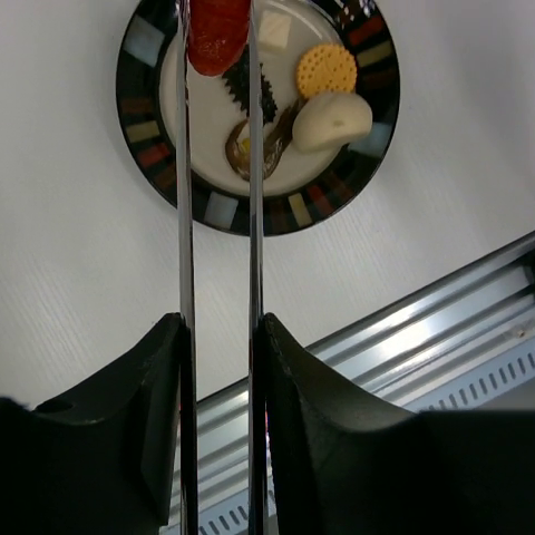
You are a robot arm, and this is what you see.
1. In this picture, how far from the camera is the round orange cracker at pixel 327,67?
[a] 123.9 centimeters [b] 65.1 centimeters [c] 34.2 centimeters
c
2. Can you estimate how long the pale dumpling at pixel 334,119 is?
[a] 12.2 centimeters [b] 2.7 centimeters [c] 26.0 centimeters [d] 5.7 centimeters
d
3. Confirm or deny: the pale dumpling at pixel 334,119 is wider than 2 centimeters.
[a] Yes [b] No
a
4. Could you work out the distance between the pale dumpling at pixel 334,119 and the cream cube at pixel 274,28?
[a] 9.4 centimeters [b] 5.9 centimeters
a
